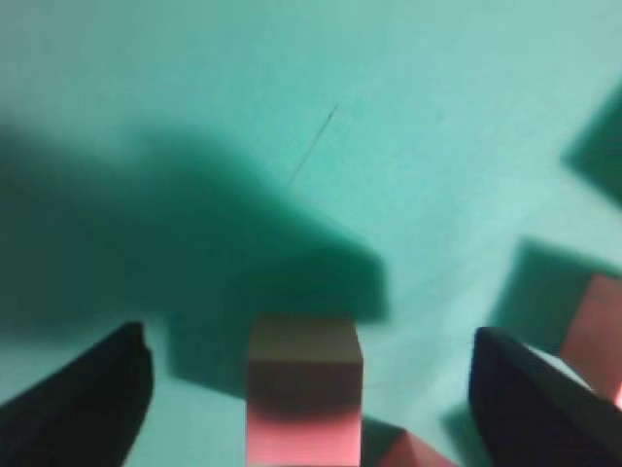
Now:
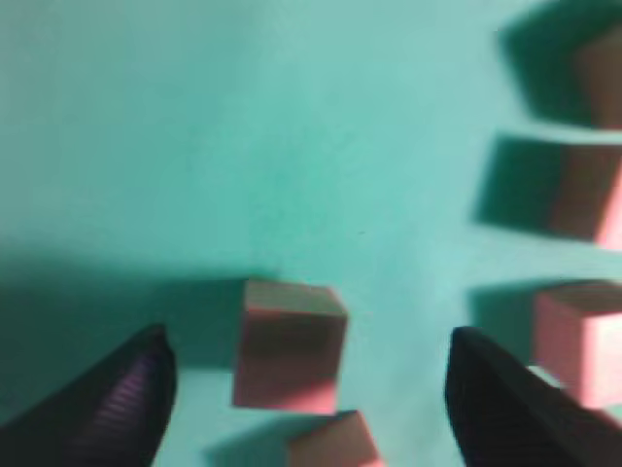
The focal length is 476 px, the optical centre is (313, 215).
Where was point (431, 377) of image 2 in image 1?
[434, 314]
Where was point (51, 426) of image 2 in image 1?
on the gripper
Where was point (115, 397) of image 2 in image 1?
on the gripper
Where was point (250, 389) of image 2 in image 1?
moved
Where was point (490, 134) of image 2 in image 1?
[607, 85]
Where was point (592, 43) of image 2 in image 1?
out of view
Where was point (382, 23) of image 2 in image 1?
out of view
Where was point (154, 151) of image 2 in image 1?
out of view
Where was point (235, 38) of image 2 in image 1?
out of view
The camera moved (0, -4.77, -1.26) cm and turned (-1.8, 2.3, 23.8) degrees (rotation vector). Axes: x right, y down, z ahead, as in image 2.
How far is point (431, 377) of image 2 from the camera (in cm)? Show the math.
In image 1: (434, 314)
Lens distortion: small
Corrected for the turn = (434, 314) rotated by (1.8, -2.3, -23.8) degrees = (440, 246)
Shift in y = 246 - 377 = -131 px
Pixels from centre = 246 - 215 = 31 px
Depth = (focal length × move down - pixels from centre × move ahead) / shift = (476 × (-4.77) - 31 × (-1.26)) / (-131) = (-2270.52 - (-39.06)) / (-131) = -2231.46 / (-131) = 17.0 cm
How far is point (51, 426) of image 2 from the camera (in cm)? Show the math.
In image 1: it moves with the camera, so can't triangulate
Estimated depth ≈ 7.3 cm
